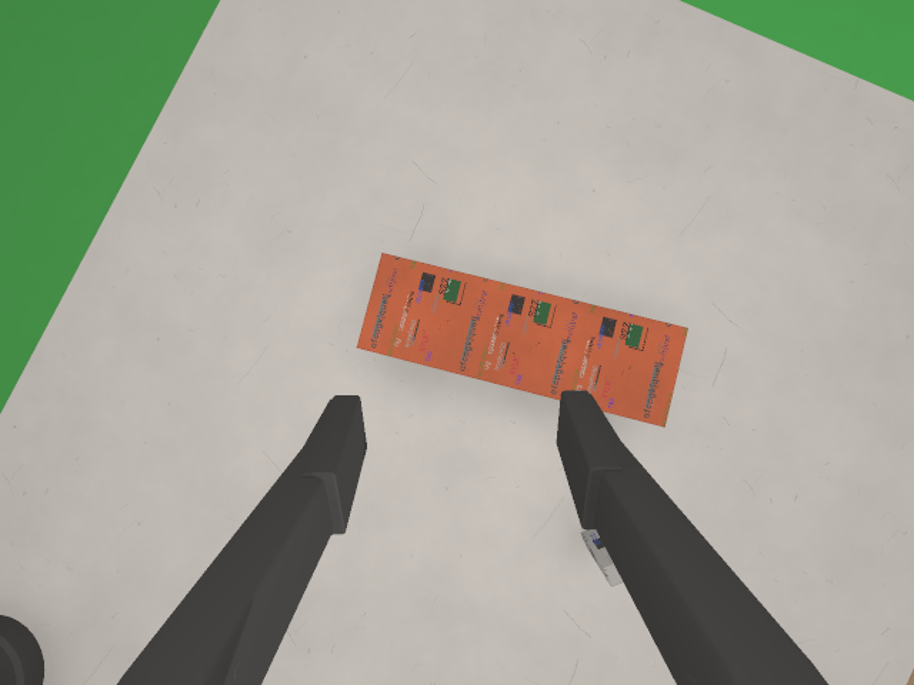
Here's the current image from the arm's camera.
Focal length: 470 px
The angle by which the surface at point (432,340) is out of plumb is 90°.
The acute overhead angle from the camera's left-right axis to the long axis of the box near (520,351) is 14°.
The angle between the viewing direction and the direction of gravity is 4°.
